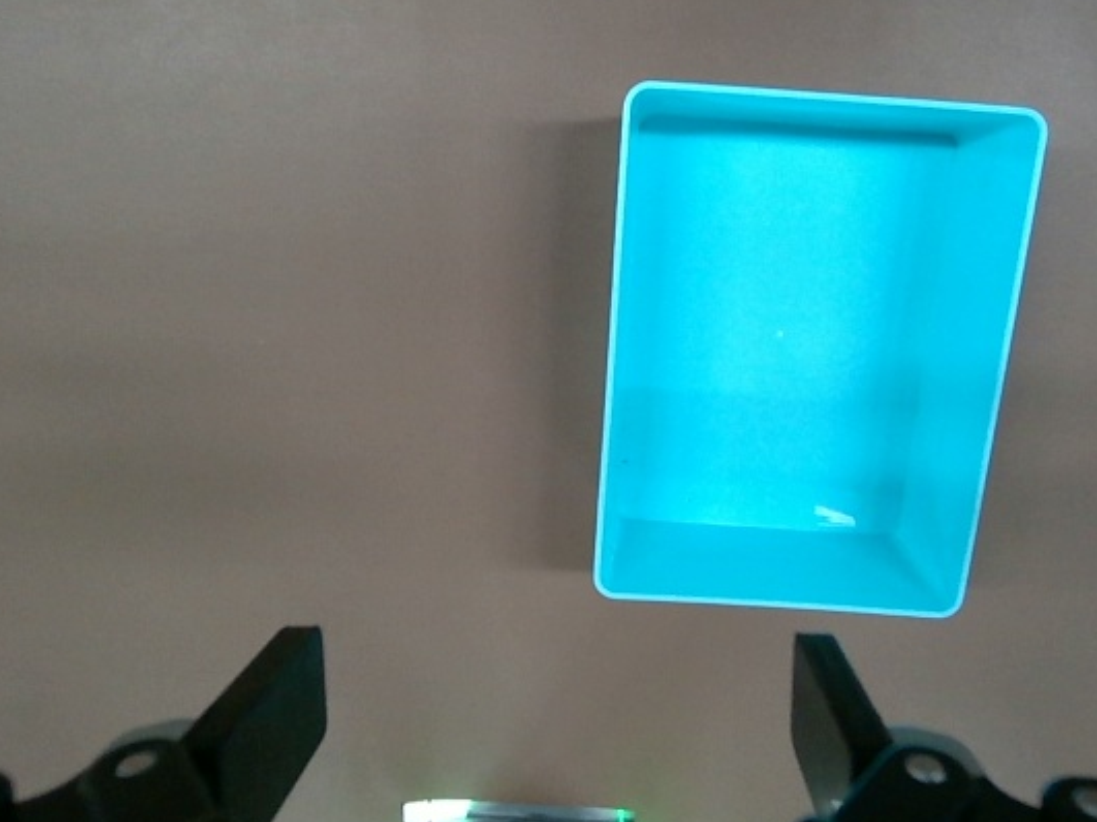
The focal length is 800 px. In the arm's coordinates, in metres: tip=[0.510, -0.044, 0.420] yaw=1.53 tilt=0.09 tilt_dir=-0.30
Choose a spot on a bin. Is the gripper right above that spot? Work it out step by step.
Bin: pixel (779, 335)
Spot straight below the gripper: (607, 340)
Offset right in the picture ≈ 0.121 m
Offset up in the picture ≈ -0.012 m
Picture right, in the arm's axes = (cos(yaw), sin(yaw)) = (cos(1.53), sin(1.53)) = (0.041, 0.999)
Picture up, in the arm's axes = (-sin(yaw), cos(yaw)) = (-0.999, 0.041)
Move = offset right × picture right + offset up × picture up = 0.121 × (0.041, 0.999) + (-0.012) × (-0.999, 0.041) = (0.017, 0.120) m
Target = tip + move = (0.510, -0.044) + (0.017, 0.120) = (0.527, 0.076) m
Length of the move = √(0.017² + 0.120²) = 0.121 m
Lined up (within 0.02 m)? 0.121 ≥ 0.02, so no
